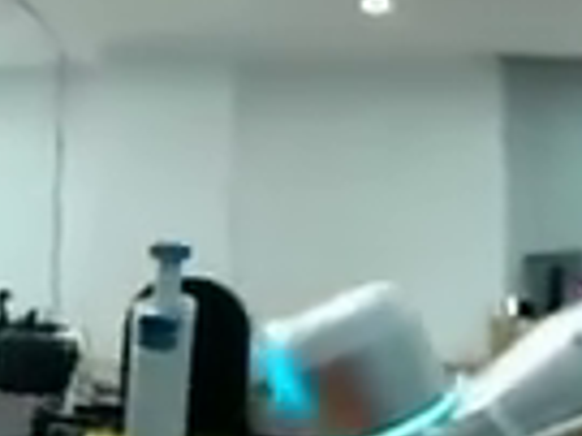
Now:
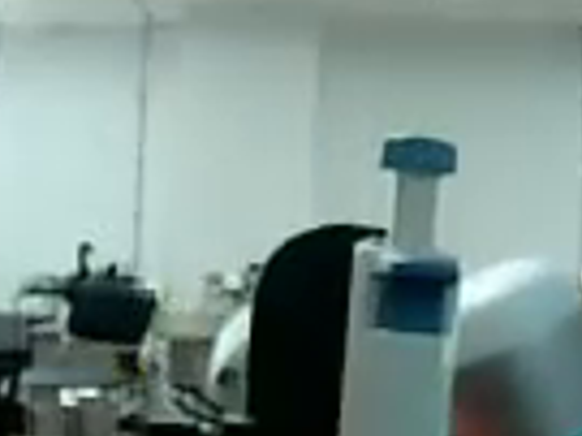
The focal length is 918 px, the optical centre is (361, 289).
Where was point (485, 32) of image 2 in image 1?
[400, 64]
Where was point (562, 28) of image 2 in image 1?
[477, 57]
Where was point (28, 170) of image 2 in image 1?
out of view
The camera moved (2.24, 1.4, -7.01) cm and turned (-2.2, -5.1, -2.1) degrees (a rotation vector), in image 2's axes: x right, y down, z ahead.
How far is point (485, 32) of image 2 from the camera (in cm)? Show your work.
Match in image 1: (400, 64)
Lens distortion: too large to triangulate
Depth by eye: about 525.5 cm
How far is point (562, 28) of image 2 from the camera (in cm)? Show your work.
Match in image 1: (477, 57)
Lens distortion: too large to triangulate
Depth by eye: about 525.0 cm
